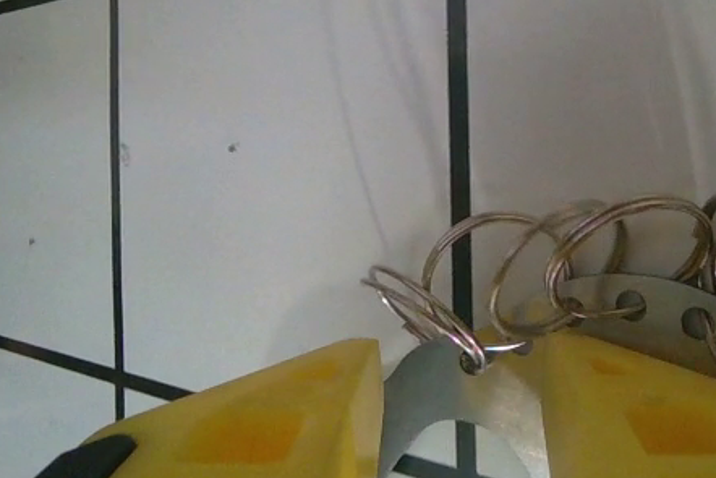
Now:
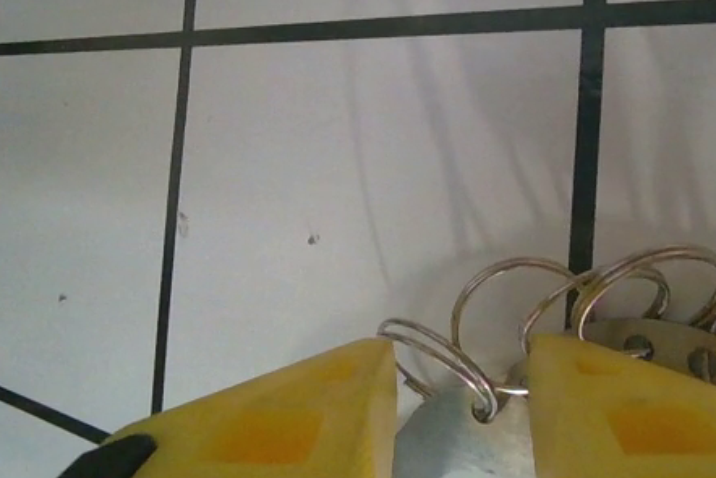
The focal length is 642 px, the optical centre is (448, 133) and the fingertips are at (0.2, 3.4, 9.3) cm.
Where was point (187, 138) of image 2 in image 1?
[121, 72]
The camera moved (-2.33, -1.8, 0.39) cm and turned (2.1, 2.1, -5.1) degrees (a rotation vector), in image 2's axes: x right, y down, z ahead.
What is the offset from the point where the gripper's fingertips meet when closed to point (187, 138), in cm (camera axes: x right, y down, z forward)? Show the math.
In image 1: (121, 72)
Lens distortion: small
Without the rotation = (121, 72) rotated by (-2.1, -2.1, 5.1) degrees = (98, 64)
Parallax in x = 98 − 187 = -89 px
Pixels from centre = 98 − 448 = -350 px
Depth = (focal length × move right − pixels from centre × move ahead) / parallax = (642 × (-2.33) − (-350) × 0.39) / (-89) = (-1495.86 − (-136.5)) / (-89) = -1359.36 / (-89) = 15.3 cm
Right of the camera = (x − centre x) × depth / focal length = (187 − 448) × 15.3 / 642 = -6.2 cm
Down from the camera = (y − centre y) × depth / focal length = (138 − 133) × 15.3 / 642 = 0.1 cm
Offset = (right, down, depth) − fingertips = (-6.2, 0.1, 15.3) − (0.2, 3.4, 9.3) = (-6.4, -3.3, 6.0) cm
Between the fingers? no
